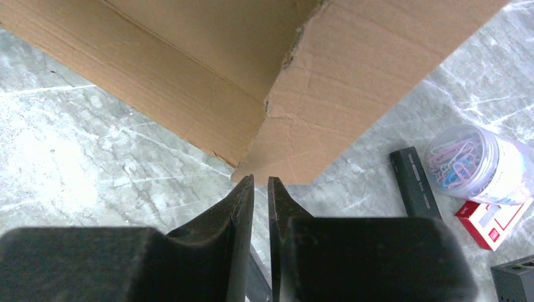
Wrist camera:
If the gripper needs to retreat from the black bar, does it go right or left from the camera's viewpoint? left
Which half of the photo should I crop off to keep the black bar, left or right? left
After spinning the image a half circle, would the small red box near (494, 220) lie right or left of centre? left
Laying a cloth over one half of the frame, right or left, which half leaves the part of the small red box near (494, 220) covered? right
